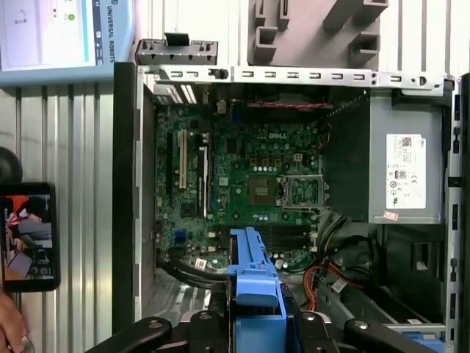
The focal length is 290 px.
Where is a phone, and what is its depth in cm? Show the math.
Pixel: (28, 217)
Opposite edges: (27, 183), (31, 291)
Size in the image = sqrt((31 - 27)**2 + (291 - 183)**2) = 108 px
True size ~ 16.4 cm
Depth = focal length * true size / size in the image = 290 * 16.4 / 108 = 44.0 cm
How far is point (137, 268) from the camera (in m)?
0.28
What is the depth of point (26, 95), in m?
0.44
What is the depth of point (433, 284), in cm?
33.7
